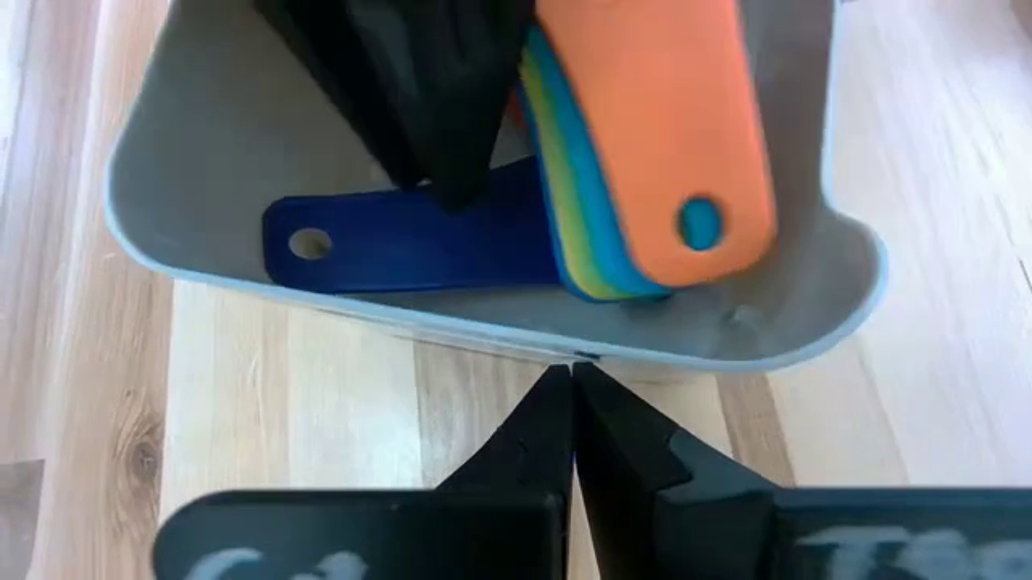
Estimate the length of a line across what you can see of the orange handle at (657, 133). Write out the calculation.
Physical size ≈ 2.9 cm
Edges: (596, 146), (758, 113)
Size in pixels = √((758 − 596)² + (146 − 113)²) = 165 px
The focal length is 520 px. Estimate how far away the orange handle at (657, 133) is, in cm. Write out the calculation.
Depth = focal length × physical size / size in pixels = 520 × 2.9 / 165 = 9.1 cm
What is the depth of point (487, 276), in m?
0.138
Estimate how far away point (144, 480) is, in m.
0.167
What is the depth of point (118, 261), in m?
0.190
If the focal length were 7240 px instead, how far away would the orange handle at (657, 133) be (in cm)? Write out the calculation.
Depth = focal length × physical size / size in pixels = 7240 × 2.9 / 165 = 127.2 cm
